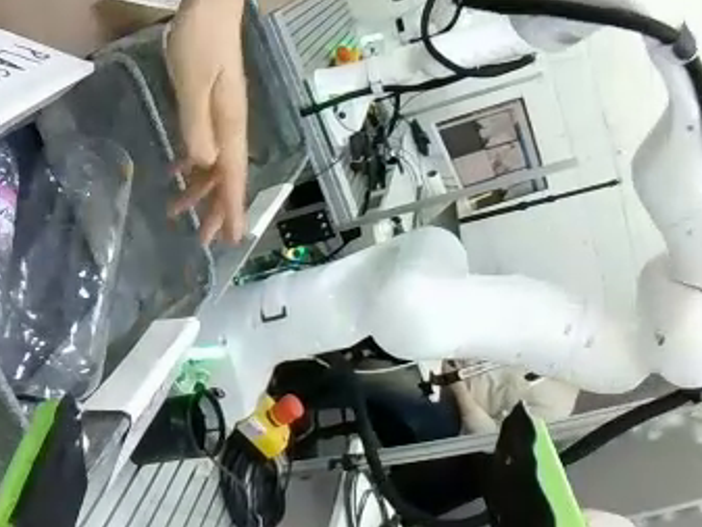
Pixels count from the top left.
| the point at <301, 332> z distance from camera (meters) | 0.869 |
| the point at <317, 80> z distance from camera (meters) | 1.747 |
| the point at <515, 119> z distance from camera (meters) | 2.367 |
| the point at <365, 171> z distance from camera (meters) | 1.940 |
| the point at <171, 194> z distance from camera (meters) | 0.586 |
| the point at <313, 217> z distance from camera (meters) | 1.850 |
